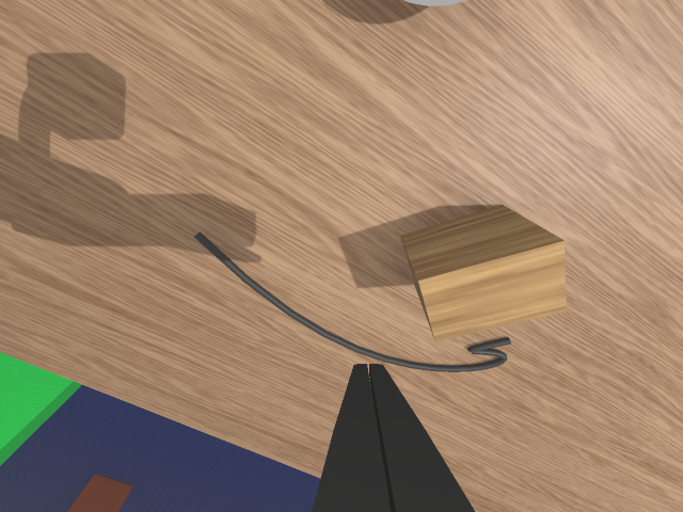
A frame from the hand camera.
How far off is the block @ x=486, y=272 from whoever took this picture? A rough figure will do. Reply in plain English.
6in, roughly.

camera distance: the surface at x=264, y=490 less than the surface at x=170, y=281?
no

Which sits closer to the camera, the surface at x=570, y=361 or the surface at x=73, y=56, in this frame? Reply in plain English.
The surface at x=73, y=56.

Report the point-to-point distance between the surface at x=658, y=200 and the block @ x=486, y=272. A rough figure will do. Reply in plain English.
roughly 6in

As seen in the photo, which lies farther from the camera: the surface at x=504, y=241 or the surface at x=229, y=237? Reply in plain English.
Farther: the surface at x=229, y=237

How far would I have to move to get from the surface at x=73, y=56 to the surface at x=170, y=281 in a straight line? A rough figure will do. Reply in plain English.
It's about 6in.

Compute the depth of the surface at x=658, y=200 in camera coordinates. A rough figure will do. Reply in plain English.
Roughly 8in from the viewpoint.

